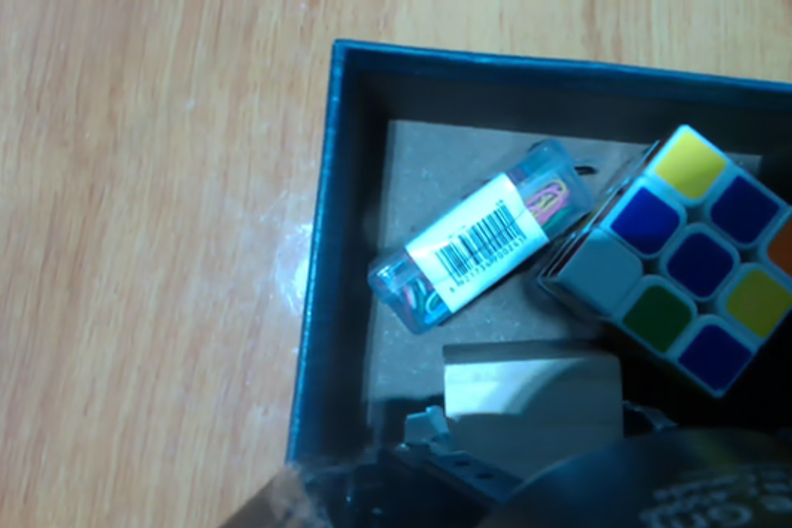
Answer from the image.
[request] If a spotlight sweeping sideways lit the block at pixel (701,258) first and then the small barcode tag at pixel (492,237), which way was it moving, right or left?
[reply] left
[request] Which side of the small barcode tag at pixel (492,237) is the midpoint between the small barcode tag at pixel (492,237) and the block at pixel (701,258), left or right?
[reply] right
